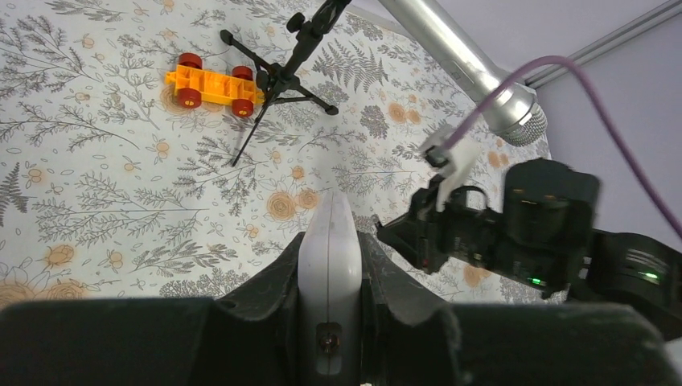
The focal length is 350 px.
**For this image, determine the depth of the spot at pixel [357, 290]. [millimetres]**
90 millimeters

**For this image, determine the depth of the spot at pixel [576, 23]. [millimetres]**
740 millimeters

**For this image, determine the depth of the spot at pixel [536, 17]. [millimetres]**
714 millimeters

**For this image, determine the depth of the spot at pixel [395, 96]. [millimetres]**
626 millimeters

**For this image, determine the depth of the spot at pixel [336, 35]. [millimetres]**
590 millimeters

